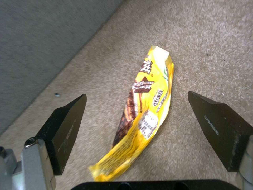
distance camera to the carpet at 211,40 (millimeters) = 254
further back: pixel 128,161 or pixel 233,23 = pixel 233,23
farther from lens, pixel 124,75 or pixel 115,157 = pixel 124,75
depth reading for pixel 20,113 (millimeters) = 304
